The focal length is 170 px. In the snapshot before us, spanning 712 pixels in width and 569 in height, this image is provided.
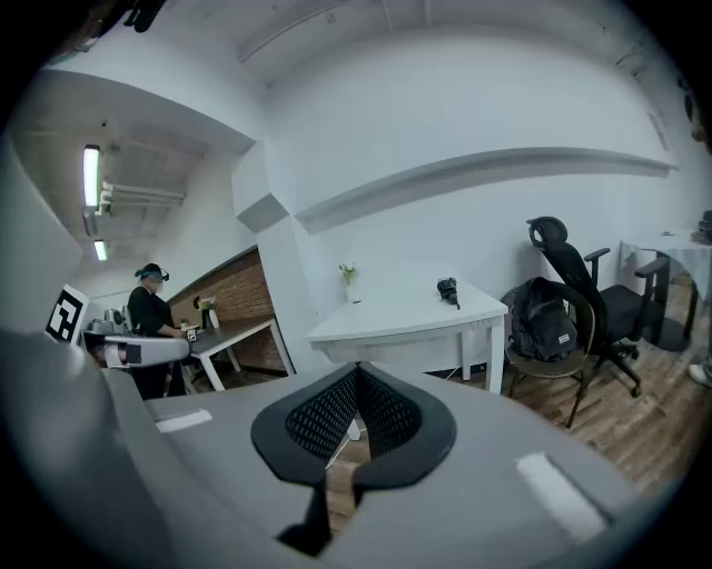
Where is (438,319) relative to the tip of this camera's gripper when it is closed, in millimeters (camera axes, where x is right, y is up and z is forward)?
(286, -74, 429)

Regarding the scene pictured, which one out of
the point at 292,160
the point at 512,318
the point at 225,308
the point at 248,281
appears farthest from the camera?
the point at 225,308

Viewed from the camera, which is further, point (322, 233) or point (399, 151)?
point (322, 233)

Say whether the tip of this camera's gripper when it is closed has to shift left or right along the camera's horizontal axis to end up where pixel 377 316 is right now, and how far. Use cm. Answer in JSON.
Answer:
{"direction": "right", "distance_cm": 9.9}

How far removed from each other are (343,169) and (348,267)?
62.7cm

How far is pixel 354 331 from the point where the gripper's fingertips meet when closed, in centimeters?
54.6

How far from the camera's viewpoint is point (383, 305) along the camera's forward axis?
0.913 metres

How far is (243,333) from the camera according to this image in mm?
1173

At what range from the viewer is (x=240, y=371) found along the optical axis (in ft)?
6.564

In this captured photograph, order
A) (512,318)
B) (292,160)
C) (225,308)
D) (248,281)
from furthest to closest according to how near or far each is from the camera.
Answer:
(225,308)
(248,281)
(292,160)
(512,318)

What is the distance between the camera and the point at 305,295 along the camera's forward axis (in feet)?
3.739

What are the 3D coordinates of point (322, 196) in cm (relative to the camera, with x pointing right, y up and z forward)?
(-23.0, 56.3, 101.2)

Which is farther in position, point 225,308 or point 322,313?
point 225,308

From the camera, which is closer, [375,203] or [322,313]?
[375,203]

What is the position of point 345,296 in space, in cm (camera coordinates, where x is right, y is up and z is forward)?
(-8.9, -10.2, 123.8)

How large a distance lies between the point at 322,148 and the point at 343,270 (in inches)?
33.75

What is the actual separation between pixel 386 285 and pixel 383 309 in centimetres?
32.3

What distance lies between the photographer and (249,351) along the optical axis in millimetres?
1865

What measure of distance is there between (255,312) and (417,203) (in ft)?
6.151

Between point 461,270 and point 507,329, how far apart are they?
452 mm

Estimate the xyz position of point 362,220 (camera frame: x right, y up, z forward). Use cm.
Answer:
(3.2, 42.5, 111.3)

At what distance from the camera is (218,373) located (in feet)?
6.651

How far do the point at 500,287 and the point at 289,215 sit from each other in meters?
1.484

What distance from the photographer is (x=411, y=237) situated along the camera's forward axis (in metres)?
1.026

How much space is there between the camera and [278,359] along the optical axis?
167.8 centimetres

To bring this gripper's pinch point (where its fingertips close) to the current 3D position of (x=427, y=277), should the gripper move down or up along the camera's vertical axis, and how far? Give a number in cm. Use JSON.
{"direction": "up", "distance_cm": 8.6}

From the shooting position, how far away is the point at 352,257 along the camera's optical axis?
117.9 centimetres
